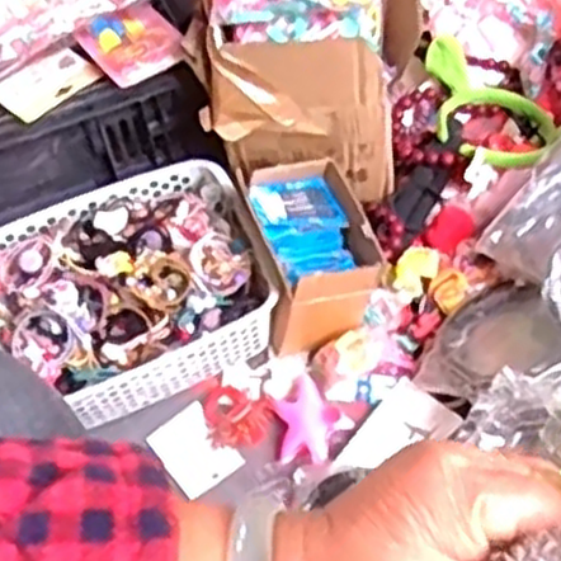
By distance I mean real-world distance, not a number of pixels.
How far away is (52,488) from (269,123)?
0.570 meters

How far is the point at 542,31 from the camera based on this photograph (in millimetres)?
1025

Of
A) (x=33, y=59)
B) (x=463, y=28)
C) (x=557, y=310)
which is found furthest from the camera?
(x=463, y=28)

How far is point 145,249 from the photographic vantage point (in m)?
0.858

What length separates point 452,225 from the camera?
938 millimetres

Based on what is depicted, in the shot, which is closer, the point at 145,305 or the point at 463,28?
the point at 145,305

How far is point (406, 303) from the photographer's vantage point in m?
0.898

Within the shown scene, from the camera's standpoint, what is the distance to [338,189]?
2.886 ft

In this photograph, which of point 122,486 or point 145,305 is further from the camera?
point 145,305

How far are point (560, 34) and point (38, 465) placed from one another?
87.4 cm

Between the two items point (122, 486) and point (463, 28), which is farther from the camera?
point (463, 28)

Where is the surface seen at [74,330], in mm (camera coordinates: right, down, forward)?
(-175, 42, 813)

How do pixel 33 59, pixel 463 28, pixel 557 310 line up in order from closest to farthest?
pixel 557 310 → pixel 33 59 → pixel 463 28

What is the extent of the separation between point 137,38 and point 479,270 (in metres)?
0.389

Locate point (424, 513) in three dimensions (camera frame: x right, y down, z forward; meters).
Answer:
(0.042, 0.067, 0.276)

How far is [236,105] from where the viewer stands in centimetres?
80.5

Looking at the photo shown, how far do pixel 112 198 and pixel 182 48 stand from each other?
7.08 inches

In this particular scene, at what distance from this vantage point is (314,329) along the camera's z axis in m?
0.865

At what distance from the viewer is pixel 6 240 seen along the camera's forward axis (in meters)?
0.900

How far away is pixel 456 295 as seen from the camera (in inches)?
35.35

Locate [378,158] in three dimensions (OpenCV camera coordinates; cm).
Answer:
(9.3, -11.6, 88.3)

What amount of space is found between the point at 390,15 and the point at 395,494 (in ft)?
1.971

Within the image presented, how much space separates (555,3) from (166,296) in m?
0.547
